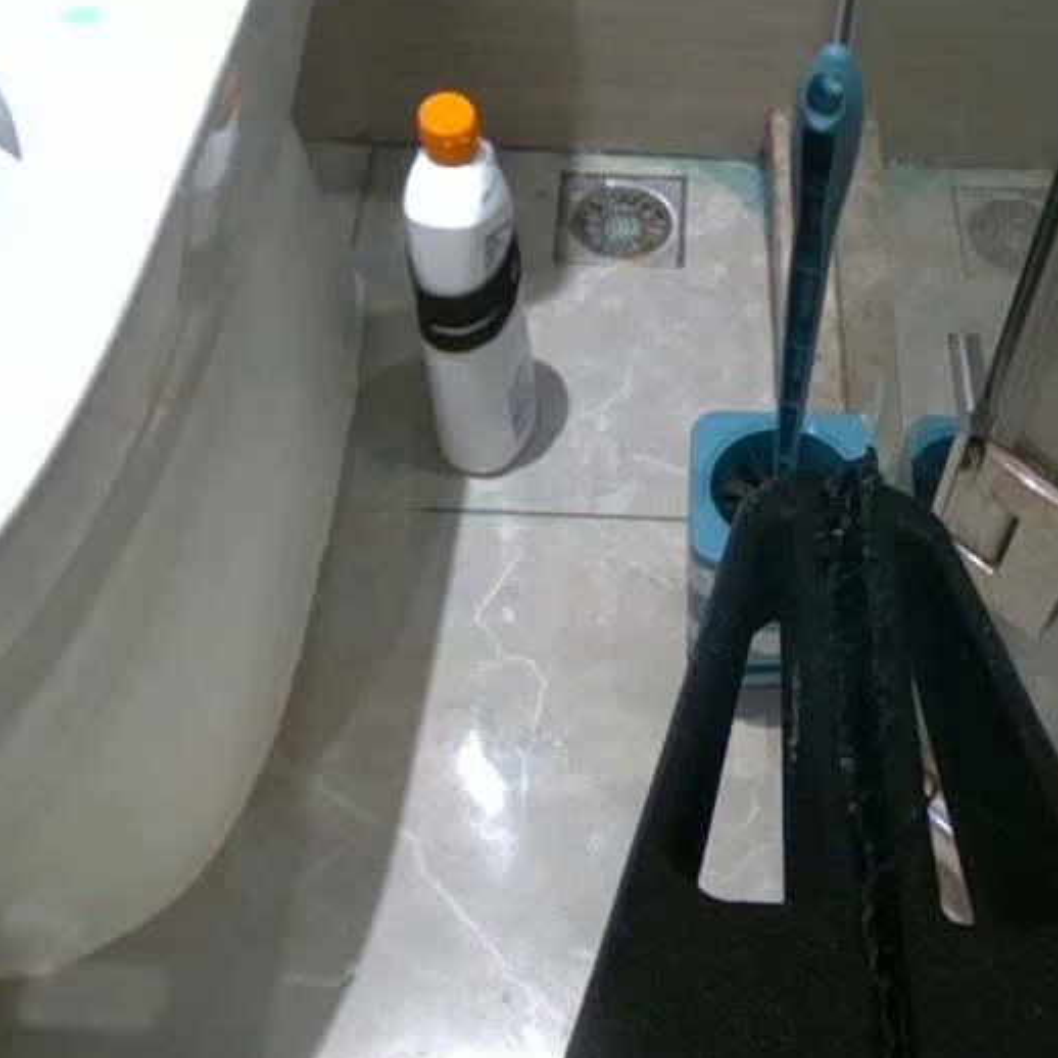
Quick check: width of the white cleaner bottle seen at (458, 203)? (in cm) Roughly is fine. 6 centimetres.
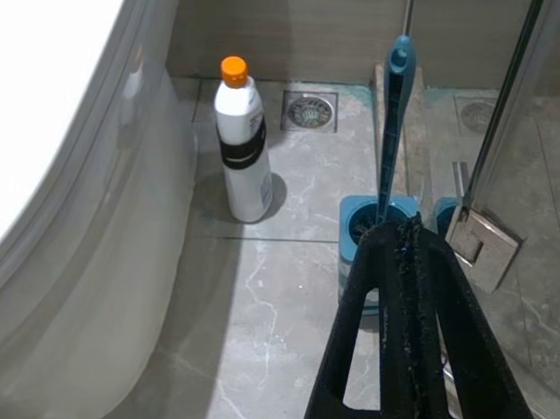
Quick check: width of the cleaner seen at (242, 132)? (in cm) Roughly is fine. 6 centimetres.
